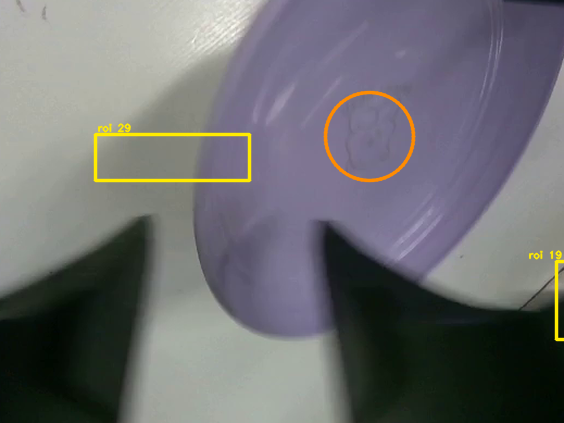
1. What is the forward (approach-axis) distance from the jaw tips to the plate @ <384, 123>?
about 0.060 m
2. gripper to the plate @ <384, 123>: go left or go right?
right
